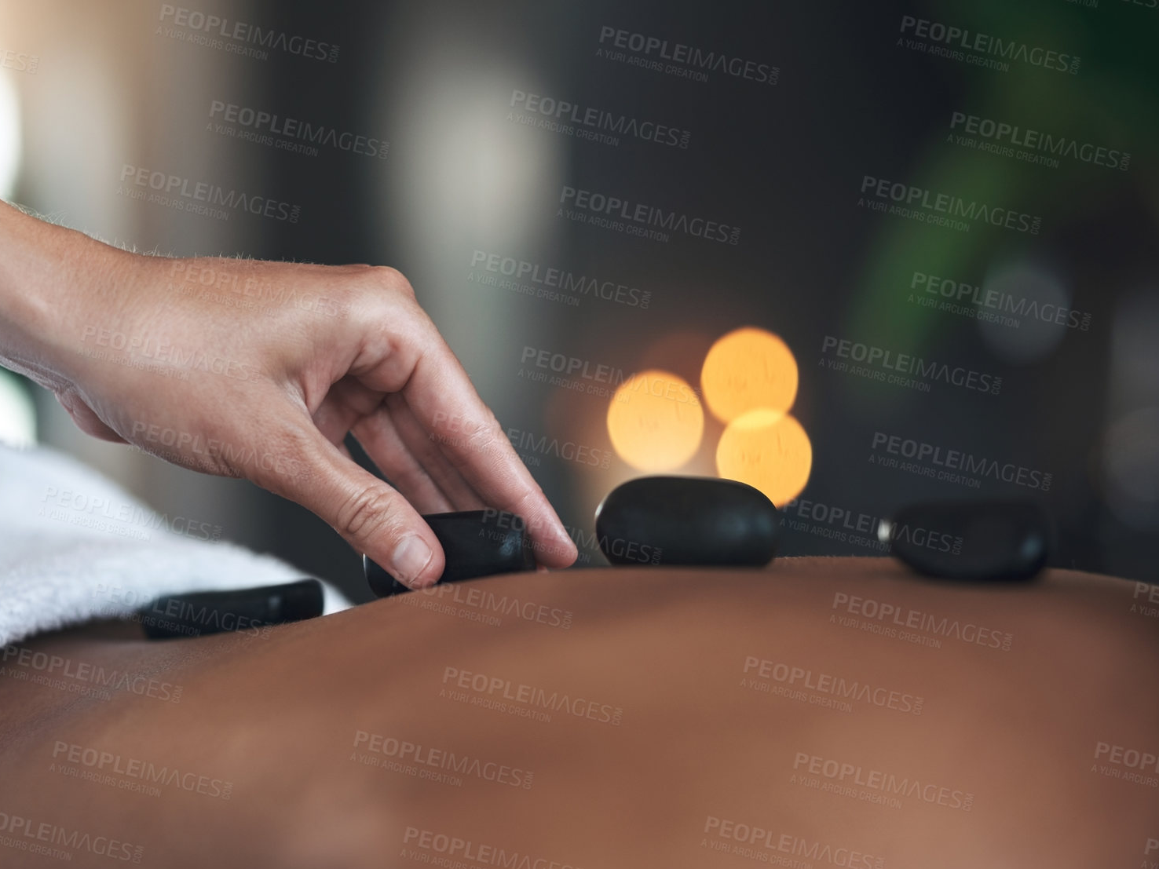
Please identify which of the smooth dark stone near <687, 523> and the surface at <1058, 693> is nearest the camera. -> The surface at <1058, 693>.
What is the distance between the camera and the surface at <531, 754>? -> 23.8 cm.
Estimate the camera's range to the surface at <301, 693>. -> 25.9 cm.
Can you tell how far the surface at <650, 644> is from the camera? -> 25.4 cm.
